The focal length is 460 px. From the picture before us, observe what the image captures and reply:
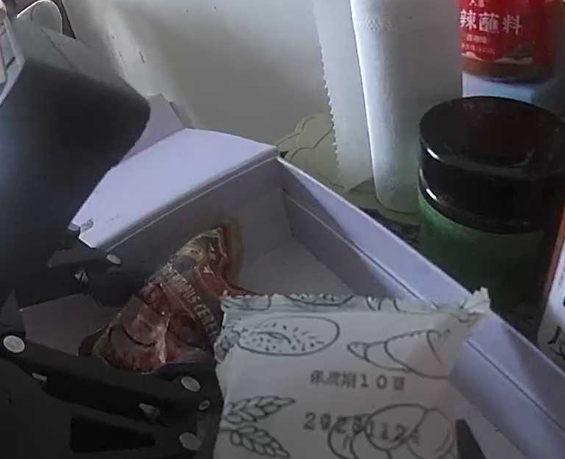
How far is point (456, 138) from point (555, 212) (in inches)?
2.04

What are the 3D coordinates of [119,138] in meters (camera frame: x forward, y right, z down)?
(0.082, -0.031, -0.018)

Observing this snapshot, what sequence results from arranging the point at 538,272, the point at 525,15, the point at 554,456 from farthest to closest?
the point at 525,15
the point at 538,272
the point at 554,456

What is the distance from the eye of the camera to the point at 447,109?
0.655ft

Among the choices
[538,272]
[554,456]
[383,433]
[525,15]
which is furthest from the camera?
[525,15]

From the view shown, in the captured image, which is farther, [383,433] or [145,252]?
[145,252]

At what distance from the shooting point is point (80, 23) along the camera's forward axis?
2.906 feet

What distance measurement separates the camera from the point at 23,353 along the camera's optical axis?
113 millimetres

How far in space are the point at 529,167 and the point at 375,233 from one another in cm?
6.8

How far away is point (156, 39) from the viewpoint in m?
0.678

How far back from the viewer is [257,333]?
11.8 centimetres

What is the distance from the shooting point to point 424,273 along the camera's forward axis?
16.0 centimetres

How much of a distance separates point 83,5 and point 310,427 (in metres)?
1.000

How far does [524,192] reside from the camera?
0.157 meters

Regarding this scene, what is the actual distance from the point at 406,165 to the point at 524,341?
0.135 m

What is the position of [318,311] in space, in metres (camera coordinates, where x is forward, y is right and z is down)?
(0.121, 0.010, 0.022)

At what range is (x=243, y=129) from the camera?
25.18 inches

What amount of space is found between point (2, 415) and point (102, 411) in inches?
1.56

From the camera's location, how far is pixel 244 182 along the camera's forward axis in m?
0.236

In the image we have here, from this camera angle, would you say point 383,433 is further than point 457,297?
No

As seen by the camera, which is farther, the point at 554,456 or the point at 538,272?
the point at 538,272

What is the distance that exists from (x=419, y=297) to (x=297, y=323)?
0.073 meters

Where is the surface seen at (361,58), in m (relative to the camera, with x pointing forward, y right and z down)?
(0.217, 0.037, -0.088)
